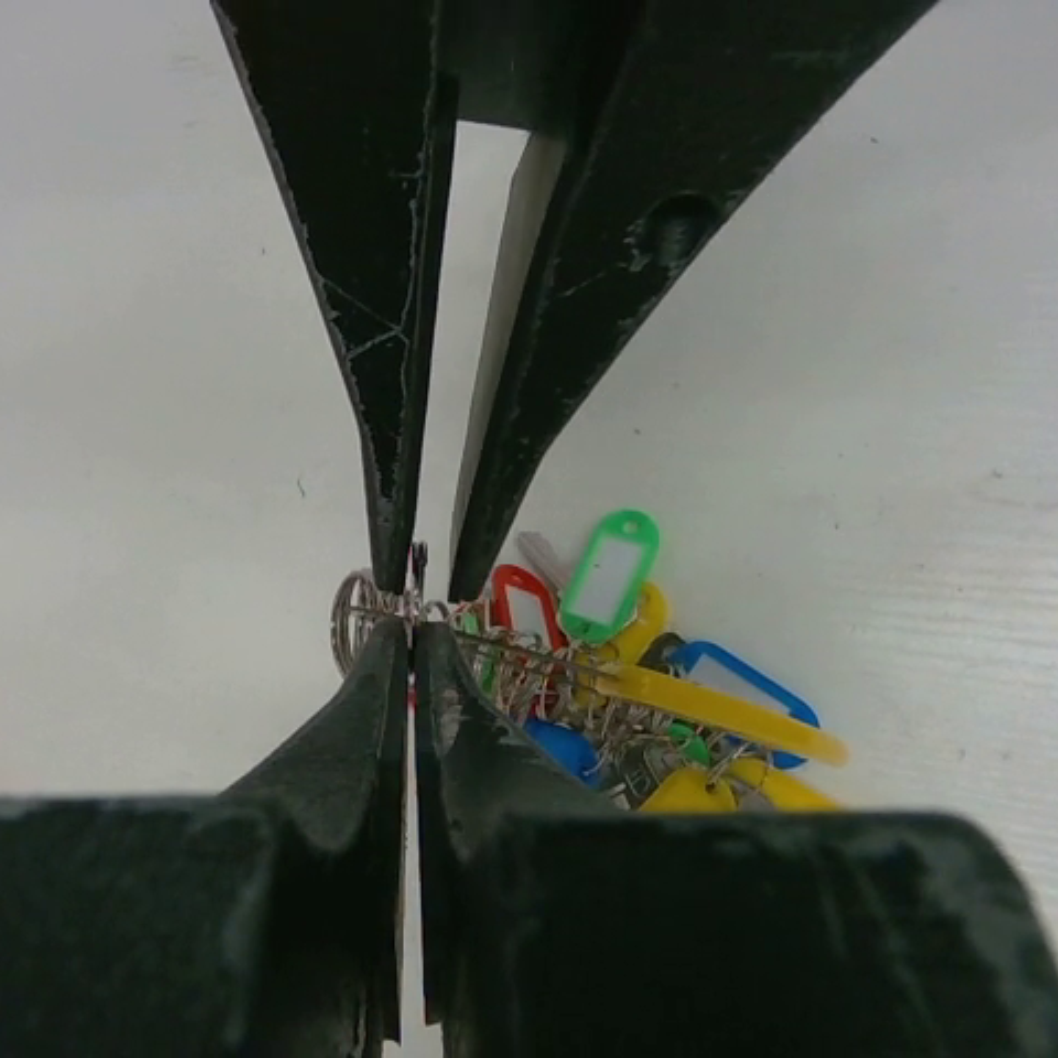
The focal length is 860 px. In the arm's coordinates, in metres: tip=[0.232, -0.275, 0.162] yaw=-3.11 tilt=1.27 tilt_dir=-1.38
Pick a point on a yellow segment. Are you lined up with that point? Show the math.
Yellow segment: pixel (664, 693)
Where the gripper would land if it went straight down: (612, 724)
Gap right in the picture ≈ 0.020 m
Gap up in the picture ≈ 0.005 m
Picture right, in the arm's axes = (cos(yaw), sin(yaw)) = (cos(-3.11), sin(-3.11)) = (-1.000, -0.032)
Picture up, in the arm's axes = (-sin(yaw), cos(yaw)) = (0.032, -1.000)
Move = gap right × picture right + gap up × picture up = 0.020 × (-1.000, -0.032) + 0.005 × (0.032, -1.000) = (-0.020, -0.006) m
Target = tip + move = (0.232, -0.275) + (-0.020, -0.006) = (0.212, -0.281) m
Distance to move = √((-0.020)² + (-0.006)²) = 0.021 m
Lined up (within 0.02 m)? 0.021 ≥ 0.02, so no
